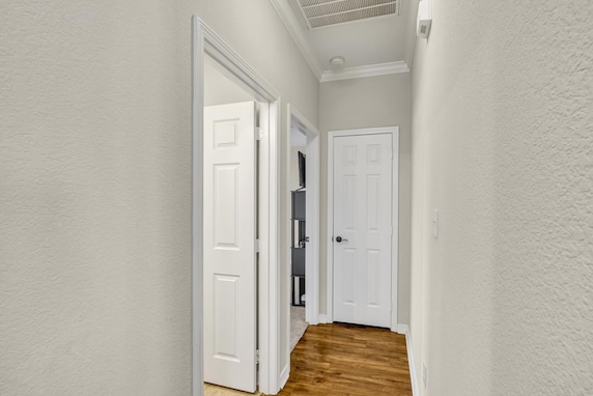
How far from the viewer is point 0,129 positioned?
0.66 meters

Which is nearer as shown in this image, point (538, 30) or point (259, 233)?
point (538, 30)

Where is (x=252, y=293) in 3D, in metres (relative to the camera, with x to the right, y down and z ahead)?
(-0.30, 0.66, 2.02)

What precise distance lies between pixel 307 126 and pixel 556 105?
2.60 meters

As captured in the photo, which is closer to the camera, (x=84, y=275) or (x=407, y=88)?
(x=84, y=275)

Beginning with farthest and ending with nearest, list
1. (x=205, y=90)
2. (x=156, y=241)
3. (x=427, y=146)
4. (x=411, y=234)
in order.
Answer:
(x=411, y=234) > (x=205, y=90) > (x=427, y=146) > (x=156, y=241)

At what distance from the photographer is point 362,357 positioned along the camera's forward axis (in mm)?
2523

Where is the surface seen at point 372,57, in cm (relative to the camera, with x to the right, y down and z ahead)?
(77, -140, 294)

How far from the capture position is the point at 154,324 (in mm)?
1059

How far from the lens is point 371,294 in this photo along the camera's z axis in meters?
3.12

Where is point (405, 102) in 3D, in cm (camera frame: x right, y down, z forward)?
(115, -100, 306)

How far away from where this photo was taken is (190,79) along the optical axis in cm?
124

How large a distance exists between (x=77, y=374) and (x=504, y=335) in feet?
3.39

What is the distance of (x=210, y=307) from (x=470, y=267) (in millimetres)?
1872

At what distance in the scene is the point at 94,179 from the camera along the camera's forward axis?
2.79ft

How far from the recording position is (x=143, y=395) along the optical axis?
1.01 metres

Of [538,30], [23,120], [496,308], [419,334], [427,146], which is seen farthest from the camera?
[419,334]

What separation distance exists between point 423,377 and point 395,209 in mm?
1716

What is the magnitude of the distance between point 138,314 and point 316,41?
2593 mm

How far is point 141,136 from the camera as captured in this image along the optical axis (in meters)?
1.01

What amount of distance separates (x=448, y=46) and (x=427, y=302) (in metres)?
1.22

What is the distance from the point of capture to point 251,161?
2.05 meters

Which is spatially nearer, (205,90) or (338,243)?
(205,90)
